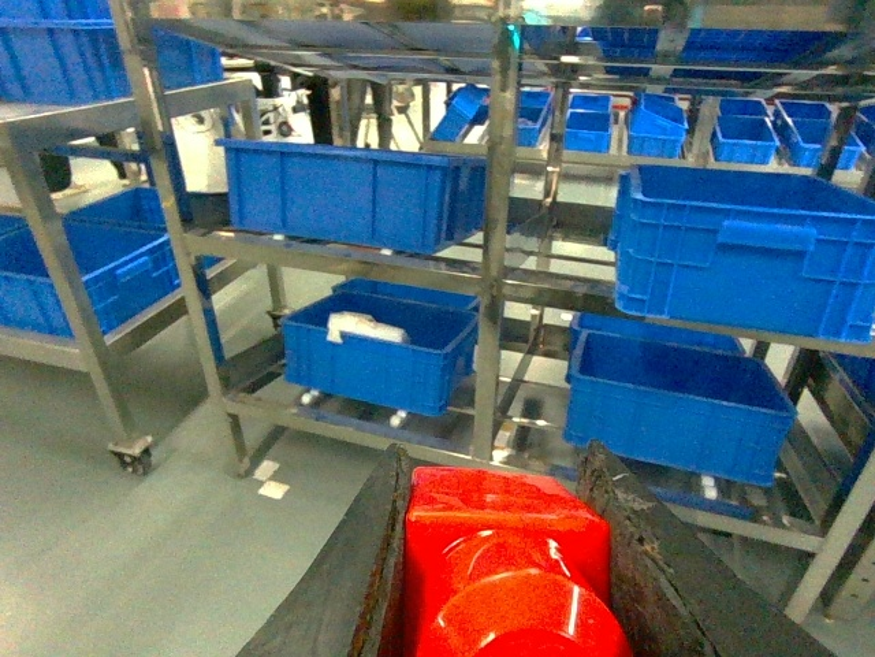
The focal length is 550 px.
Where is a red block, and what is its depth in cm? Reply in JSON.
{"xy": [509, 555], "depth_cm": 7.3}
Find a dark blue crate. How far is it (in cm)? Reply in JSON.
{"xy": [691, 409], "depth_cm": 106.7}
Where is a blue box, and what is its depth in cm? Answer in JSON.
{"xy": [770, 252], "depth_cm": 68.4}
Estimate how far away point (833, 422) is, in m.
1.346
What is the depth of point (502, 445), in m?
1.341
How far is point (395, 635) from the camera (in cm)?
7.3
